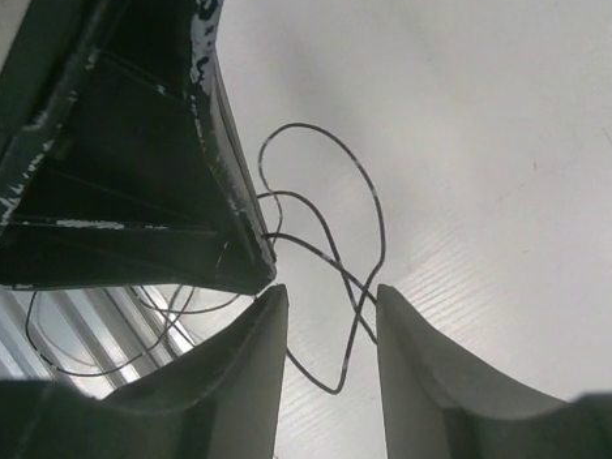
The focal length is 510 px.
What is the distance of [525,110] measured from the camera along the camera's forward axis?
0.935 feet

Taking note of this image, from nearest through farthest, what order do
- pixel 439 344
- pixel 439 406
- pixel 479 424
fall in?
pixel 479 424 → pixel 439 406 → pixel 439 344

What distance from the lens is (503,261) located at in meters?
0.29

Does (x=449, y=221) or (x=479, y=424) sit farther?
(x=449, y=221)

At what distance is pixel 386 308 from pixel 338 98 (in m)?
0.19

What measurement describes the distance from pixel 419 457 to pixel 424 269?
21.9cm

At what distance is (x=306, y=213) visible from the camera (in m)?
0.30

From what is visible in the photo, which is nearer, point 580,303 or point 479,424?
point 479,424

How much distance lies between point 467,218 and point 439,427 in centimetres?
23.9

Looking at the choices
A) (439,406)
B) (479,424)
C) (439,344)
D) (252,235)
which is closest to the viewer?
(479,424)

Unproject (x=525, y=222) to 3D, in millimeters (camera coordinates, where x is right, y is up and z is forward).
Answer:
(126, 4, 286)

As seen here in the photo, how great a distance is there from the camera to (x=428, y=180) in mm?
292

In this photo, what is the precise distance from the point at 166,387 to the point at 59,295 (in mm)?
272

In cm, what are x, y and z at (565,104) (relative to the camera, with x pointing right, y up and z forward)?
(14.7, 7.1, 28.2)

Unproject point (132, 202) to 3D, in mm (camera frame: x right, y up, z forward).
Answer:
(-38, 6, 114)

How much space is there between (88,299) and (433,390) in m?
0.28

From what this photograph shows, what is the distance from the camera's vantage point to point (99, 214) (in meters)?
0.11

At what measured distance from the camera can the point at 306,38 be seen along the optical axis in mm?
298

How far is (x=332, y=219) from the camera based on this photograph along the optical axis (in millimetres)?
298

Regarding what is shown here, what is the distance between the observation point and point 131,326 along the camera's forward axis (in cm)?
31.4

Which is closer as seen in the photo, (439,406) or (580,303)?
(439,406)

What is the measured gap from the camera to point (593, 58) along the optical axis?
0.28 meters

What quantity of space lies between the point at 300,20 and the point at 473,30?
0.10 m
